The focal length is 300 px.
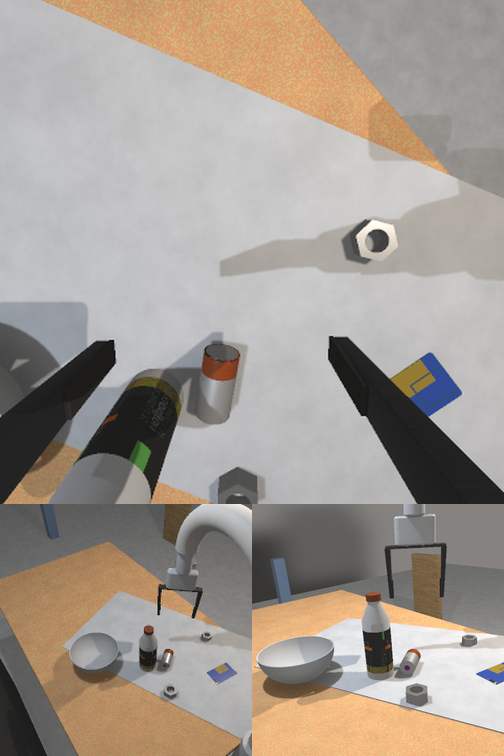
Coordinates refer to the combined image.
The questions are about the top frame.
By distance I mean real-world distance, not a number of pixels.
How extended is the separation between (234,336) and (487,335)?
23.6 cm

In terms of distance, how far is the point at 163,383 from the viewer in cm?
27.4

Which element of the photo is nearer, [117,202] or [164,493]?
[117,202]

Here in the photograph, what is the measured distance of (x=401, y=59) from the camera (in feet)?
3.303

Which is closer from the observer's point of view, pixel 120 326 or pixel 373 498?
pixel 120 326

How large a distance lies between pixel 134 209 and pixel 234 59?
157 millimetres

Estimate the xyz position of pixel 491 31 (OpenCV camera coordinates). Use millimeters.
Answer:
(751, -694, 1003)

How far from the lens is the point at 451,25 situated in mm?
997

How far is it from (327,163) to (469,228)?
0.139m

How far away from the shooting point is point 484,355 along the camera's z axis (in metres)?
0.298

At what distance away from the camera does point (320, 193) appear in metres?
0.275

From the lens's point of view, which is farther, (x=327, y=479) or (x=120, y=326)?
(x=327, y=479)

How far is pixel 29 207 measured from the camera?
270mm

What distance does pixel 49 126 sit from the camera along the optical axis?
26.2 centimetres

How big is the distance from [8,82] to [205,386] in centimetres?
31.9

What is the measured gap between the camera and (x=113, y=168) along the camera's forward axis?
268 mm

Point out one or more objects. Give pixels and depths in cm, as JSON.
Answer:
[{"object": "bottle", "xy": [127, 445], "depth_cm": 19.9}, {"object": "battery", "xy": [217, 383], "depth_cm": 26.1}, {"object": "nut", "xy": [383, 243], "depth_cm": 27.4}, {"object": "card", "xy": [427, 385], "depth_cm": 30.0}]

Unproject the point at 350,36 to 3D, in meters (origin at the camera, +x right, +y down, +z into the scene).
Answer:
(0.313, -0.692, 0.994)
